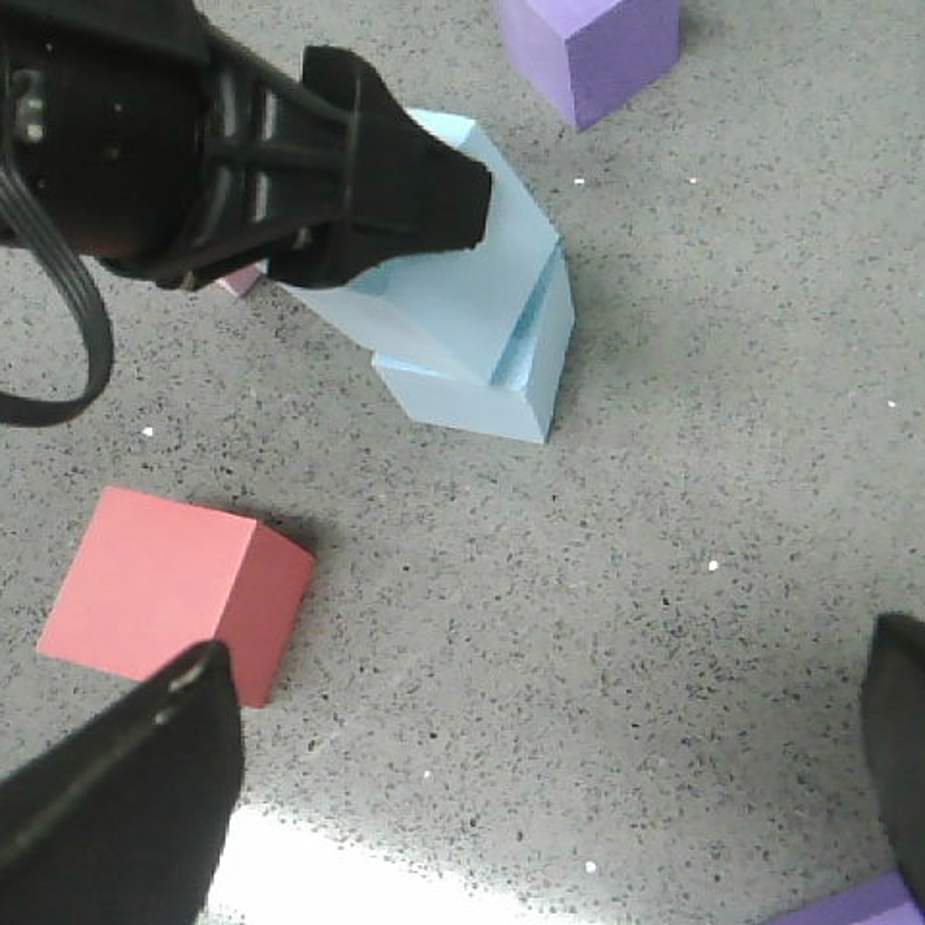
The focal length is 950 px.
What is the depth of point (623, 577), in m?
0.372
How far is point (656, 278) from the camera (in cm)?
41.5
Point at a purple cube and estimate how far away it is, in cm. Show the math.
Position in the image: (590, 52)
Edge pixels: (515, 64), (671, 64)
Size in the image = 671 - 515 = 156 px
Real size: about 7.3 cm
Distance from the camera = focal length * real size / size in the image = 950 * 7.3 / 156 = 44.5 cm
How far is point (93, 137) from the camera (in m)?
0.189
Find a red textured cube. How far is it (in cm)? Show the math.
Position in the image: (170, 577)
Edge pixels: (72, 565), (291, 626)
Size in the image = sqrt((291 - 72)^2 + (626 - 565)^2) = 227 px
Real size: about 8.1 cm
Distance from the camera = focal length * real size / size in the image = 950 * 8.1 / 227 = 33.9 cm
